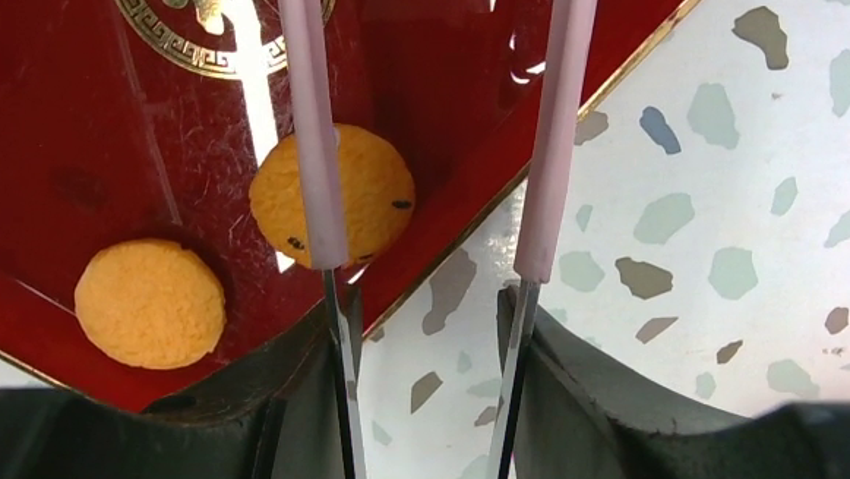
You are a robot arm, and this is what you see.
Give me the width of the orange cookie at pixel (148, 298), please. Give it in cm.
approximately 4.2 cm

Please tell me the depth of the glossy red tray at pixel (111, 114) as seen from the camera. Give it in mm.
approximately 146 mm

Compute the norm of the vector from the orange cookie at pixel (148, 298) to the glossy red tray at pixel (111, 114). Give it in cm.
approximately 5.1 cm

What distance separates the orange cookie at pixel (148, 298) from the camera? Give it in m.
approximately 0.160 m

